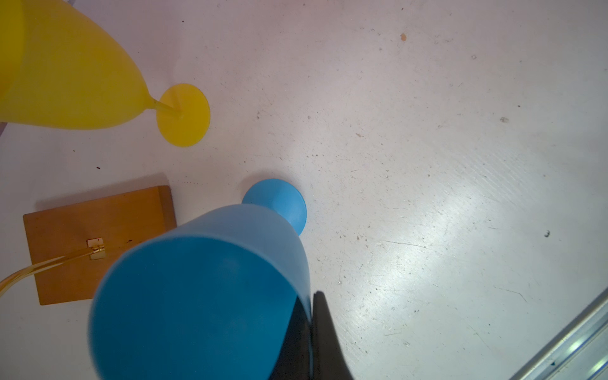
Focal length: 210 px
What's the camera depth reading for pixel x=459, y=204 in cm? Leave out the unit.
23.6

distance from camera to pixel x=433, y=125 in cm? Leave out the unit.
23.6

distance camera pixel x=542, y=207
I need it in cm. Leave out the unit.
22.5

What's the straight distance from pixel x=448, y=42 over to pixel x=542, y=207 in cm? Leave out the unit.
19.2

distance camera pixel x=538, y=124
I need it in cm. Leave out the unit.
22.2

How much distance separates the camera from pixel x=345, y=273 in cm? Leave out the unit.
25.6

